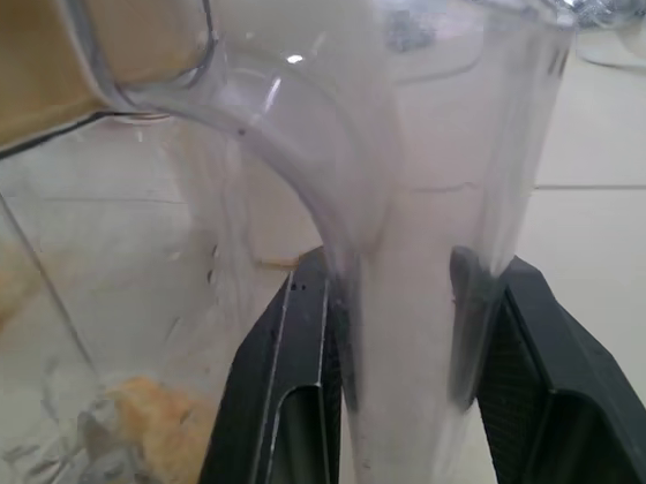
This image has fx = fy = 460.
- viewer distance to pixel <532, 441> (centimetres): 6.3
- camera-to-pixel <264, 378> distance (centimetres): 6.2
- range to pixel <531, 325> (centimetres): 6.7
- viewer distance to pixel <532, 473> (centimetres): 6.5
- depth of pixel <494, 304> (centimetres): 7.4
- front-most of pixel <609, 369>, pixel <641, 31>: pixel <609, 369>
